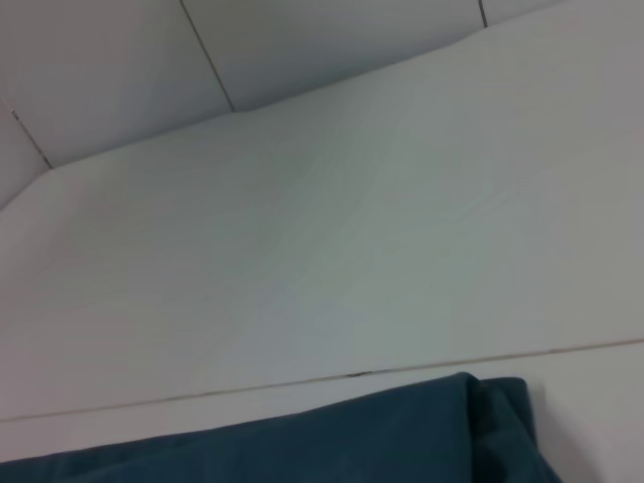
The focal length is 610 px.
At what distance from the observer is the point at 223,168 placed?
0.770 meters

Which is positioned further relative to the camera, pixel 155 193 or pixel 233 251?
pixel 155 193

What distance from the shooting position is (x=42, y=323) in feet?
1.996

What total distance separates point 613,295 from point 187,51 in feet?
2.444

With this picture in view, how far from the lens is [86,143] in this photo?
105.6 cm

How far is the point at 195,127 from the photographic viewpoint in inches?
38.07

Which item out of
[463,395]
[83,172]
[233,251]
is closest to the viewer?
[463,395]

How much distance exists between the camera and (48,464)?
0.419m

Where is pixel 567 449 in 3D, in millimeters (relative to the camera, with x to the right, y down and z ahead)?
(108, 93, 277)

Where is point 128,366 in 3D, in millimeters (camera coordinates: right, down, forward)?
(-156, 97, 480)

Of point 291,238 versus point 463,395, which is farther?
point 291,238

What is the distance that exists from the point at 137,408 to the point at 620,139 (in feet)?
1.347

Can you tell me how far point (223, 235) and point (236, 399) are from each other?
0.799 feet

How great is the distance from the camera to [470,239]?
44.1 cm

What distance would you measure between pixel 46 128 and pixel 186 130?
0.268m

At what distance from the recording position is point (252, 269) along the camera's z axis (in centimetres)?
53.0

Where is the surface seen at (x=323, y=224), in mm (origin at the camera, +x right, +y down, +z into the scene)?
(-4, -17, 548)

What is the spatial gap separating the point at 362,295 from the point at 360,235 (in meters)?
0.081

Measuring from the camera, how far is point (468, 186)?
502mm

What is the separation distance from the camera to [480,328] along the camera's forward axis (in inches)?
14.27

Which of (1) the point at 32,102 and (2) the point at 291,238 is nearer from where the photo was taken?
(2) the point at 291,238

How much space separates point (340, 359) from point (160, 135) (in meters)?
0.726

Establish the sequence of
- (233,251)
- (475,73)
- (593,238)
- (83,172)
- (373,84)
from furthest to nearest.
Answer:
1. (83,172)
2. (373,84)
3. (475,73)
4. (233,251)
5. (593,238)
